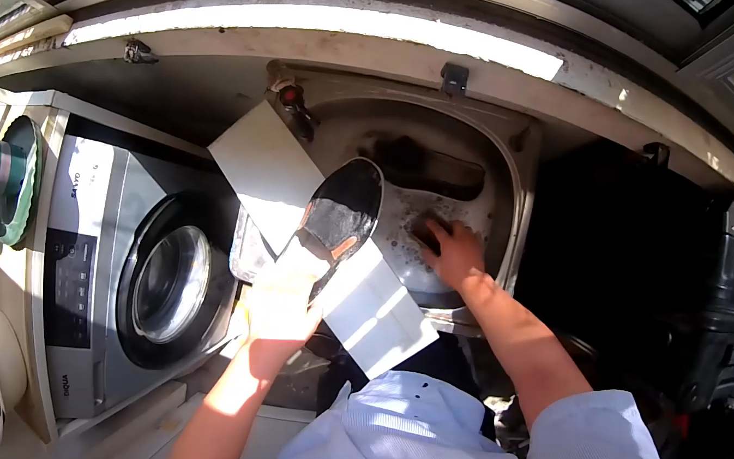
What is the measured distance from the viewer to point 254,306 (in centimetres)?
40.8

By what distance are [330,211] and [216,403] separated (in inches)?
11.90

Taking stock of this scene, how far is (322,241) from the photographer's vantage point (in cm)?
46.9

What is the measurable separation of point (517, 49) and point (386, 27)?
0.348 feet

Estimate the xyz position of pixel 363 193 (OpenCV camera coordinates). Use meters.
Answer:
(-0.005, -0.054, 0.495)

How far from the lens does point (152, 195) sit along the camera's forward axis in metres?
0.577

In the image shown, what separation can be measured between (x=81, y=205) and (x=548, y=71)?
66.5 cm

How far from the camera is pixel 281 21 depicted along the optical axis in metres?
0.232

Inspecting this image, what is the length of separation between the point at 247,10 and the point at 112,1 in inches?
8.24

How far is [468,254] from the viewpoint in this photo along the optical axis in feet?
1.798

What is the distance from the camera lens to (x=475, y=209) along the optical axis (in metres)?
0.627

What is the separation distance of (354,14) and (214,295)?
2.896 ft

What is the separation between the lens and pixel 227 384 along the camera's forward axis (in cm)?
33.6

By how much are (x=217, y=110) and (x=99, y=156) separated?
0.374m

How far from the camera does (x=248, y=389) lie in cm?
33.6

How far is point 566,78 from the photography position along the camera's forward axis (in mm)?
219

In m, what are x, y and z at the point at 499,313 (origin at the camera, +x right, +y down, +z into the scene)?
(0.187, 0.117, 0.435)

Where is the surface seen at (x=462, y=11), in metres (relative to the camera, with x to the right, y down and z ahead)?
(0.082, -0.173, 0.221)
